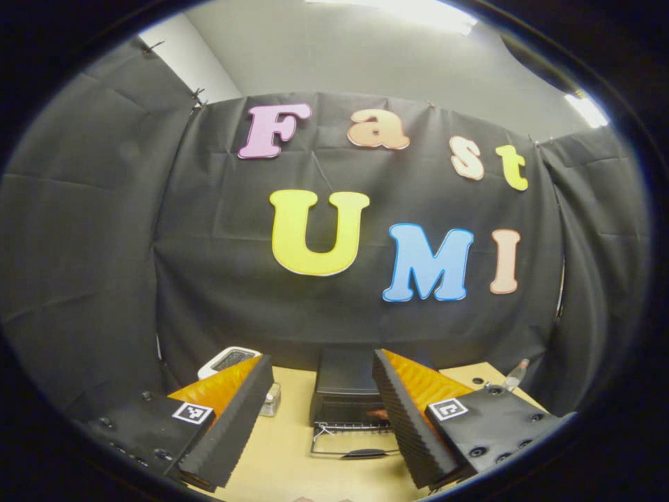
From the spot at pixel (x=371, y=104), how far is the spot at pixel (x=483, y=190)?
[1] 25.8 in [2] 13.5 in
1
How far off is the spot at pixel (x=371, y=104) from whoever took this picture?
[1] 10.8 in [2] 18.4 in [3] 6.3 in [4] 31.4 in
4
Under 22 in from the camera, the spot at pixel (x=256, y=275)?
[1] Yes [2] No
2
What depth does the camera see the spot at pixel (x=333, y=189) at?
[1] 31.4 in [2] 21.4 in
1
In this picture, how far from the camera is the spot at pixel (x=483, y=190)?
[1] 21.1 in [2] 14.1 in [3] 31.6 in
3
